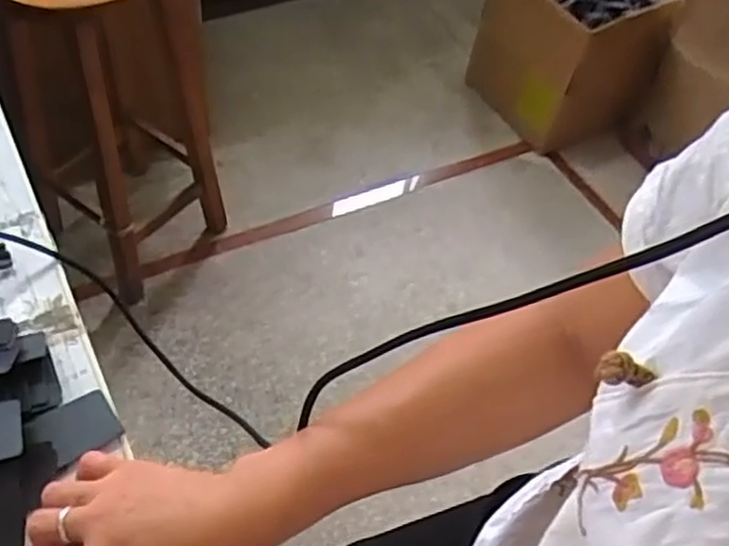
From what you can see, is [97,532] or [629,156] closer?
[97,532]

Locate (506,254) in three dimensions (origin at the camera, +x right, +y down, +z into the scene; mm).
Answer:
(288, -32, 1617)

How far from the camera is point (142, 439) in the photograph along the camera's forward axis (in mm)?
1317

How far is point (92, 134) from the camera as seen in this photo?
1380 millimetres

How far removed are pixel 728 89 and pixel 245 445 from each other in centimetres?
128.5

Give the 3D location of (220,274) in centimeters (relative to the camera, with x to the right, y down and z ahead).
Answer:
(-31.3, 0.8, 159.4)

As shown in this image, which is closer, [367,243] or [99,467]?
[99,467]

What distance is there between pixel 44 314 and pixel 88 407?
9.5 centimetres

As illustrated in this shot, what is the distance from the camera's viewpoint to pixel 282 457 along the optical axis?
42.1 cm

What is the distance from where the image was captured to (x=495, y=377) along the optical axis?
0.432 m

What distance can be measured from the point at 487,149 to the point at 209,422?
0.993 m

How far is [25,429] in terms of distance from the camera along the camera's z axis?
49.9cm

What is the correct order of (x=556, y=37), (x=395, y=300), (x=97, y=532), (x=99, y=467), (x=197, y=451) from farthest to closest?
1. (x=556, y=37)
2. (x=395, y=300)
3. (x=197, y=451)
4. (x=99, y=467)
5. (x=97, y=532)

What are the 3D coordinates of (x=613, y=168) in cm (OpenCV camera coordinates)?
(54.8, -22.2, 179.4)

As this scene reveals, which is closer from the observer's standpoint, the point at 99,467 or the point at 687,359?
the point at 687,359

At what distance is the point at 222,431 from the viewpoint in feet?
4.453

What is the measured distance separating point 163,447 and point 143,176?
0.673m

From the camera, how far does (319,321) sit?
5.051 feet

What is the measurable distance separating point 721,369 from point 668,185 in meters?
0.123

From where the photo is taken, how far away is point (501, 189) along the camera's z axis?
5.752 ft

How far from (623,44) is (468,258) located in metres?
0.588

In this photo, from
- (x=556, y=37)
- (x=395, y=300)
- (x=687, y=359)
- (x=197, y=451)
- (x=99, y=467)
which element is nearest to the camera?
(x=687, y=359)

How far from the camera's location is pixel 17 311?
56.6cm
